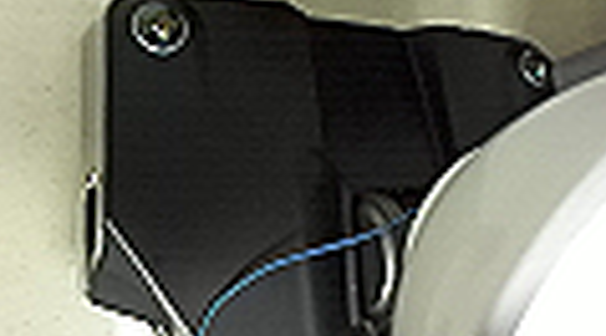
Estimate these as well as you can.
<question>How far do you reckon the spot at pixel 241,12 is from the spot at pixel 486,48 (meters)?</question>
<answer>0.365</answer>
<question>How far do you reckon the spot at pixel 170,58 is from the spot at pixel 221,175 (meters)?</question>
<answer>0.133</answer>
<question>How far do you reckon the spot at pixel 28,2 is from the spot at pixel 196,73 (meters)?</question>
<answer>0.412</answer>
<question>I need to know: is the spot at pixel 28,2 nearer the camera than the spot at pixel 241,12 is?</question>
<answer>no</answer>
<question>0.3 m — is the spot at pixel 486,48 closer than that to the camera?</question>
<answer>no</answer>
